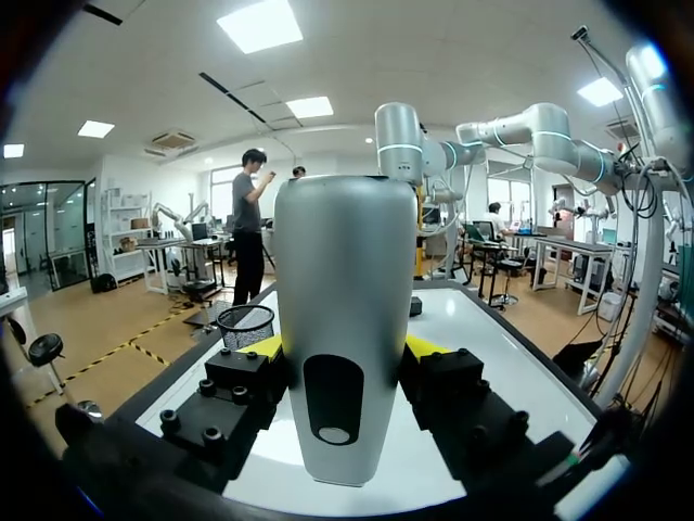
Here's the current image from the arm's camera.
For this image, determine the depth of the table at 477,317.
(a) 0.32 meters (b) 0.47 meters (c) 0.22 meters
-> (b)
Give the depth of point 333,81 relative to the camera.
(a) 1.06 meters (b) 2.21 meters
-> (b)
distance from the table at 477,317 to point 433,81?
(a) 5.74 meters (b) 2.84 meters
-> (b)
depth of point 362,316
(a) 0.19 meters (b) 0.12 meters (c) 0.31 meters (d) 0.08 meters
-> (d)
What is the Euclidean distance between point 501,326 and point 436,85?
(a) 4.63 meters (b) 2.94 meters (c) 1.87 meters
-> (b)
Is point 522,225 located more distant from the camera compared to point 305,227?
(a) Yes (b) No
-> (a)
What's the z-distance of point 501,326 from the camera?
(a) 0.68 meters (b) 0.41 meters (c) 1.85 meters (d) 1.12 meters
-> (b)
